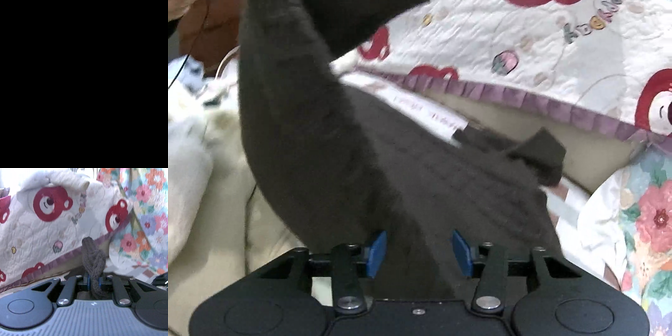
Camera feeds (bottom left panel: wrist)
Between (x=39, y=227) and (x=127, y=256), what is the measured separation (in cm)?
64.4

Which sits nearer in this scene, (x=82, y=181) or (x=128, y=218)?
(x=82, y=181)

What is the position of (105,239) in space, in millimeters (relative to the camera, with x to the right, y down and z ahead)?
(146, -87, 698)

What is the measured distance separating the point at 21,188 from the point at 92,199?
0.446 m

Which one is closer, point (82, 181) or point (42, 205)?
point (82, 181)

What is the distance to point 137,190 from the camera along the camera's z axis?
640mm

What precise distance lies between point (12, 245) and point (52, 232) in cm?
26.0

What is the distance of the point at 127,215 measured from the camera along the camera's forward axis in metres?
0.673

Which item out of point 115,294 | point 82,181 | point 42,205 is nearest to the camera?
point 115,294

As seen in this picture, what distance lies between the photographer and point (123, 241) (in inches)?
30.27

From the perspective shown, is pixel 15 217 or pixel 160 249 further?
pixel 160 249

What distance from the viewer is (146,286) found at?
7.8 cm

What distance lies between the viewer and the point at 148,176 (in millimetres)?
511

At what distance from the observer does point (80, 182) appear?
1.478 feet

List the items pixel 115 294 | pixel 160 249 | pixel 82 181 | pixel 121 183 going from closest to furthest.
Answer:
pixel 115 294 → pixel 82 181 → pixel 160 249 → pixel 121 183

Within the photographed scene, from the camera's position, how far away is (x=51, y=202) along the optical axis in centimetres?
52.8

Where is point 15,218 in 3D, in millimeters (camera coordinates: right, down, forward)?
(-382, -179, 474)

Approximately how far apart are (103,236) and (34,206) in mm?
475

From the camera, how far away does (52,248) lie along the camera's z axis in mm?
615

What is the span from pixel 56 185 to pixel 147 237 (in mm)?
699

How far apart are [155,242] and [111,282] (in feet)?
2.340

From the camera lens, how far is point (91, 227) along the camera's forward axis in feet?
2.163

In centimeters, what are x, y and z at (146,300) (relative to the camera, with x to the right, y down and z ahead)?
(4.1, 3.3, 5.6)
